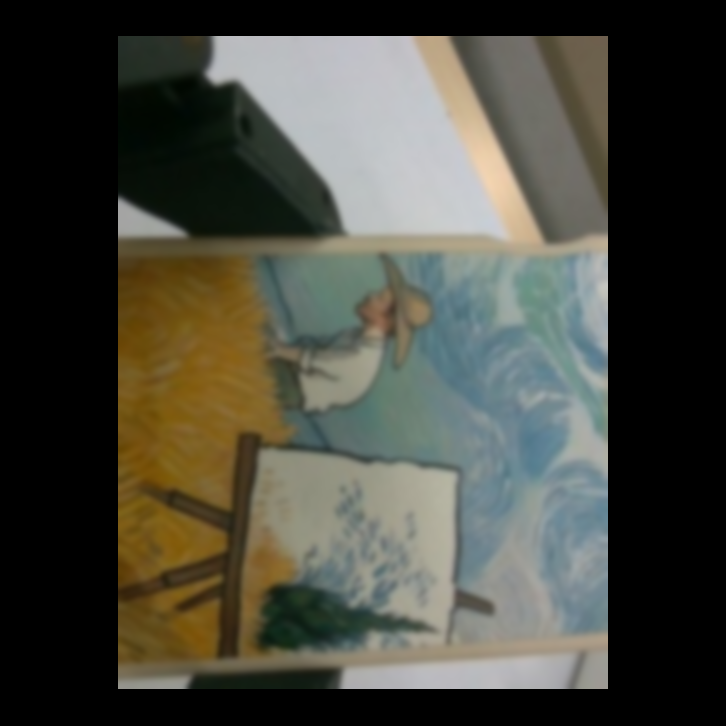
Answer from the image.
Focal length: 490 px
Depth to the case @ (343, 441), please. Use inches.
3.1 inches.

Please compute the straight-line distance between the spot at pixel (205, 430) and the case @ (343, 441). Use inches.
I'd say 0.9 inches.

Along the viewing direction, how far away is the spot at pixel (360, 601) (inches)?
3.0 inches from the camera.

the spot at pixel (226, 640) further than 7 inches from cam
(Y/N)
N

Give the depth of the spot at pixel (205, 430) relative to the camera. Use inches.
About 3.0 inches from the camera.

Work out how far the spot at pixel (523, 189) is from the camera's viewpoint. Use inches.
About 72.5 inches.

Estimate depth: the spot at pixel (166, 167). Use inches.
Close to 2.6 inches.

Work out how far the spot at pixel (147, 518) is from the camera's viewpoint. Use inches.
Close to 2.9 inches.

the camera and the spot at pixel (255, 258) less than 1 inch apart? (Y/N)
N

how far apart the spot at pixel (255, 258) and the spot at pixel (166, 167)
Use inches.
My estimate is 0.7 inches.

